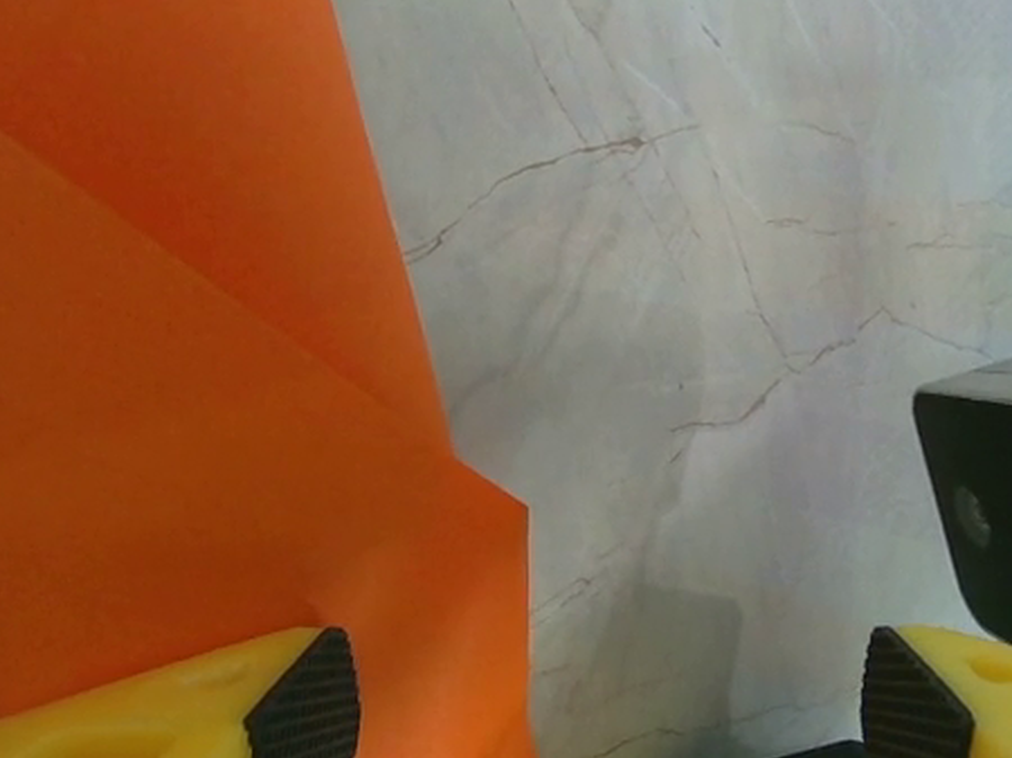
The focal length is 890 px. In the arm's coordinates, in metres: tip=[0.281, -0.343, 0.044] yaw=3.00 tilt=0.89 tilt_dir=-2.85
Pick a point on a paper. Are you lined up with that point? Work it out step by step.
Paper: at (118, 358)
Where the gripper would land if it went straight down: (473, 614)
Offset right in the picture ≈ -0.037 m
Offset up in the picture ≈ 0.035 m
Picture right, in the arm's axes = (cos(yaw), sin(yaw)) = (cos(3.00), sin(3.00)) = (-0.990, 0.141)
Picture up, in the arm's axes = (-sin(yaw), cos(yaw)) = (-0.141, -0.990)
Move = offset right * picture right + offset up * picture up = -0.037 * (-0.990, 0.141) + 0.035 * (-0.141, -0.990) = (0.032, -0.040) m
Goal = tip + move = (0.281, -0.343) + (0.032, -0.040) = (0.313, -0.383) m
Distance to move = sqrt(0.032^2 + (-0.040)^2) = 0.051 m
Lined up (within 0.02 m)? 0.051 >= 0.02, so no
